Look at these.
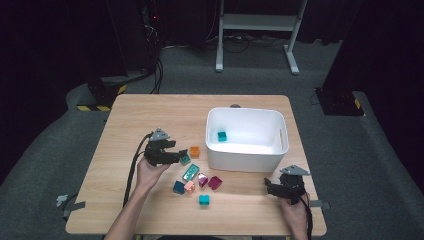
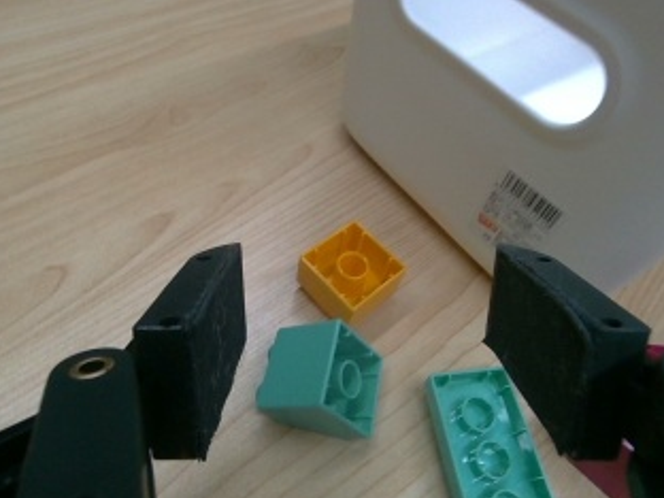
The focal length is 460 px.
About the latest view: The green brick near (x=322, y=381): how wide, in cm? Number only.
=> 4.2
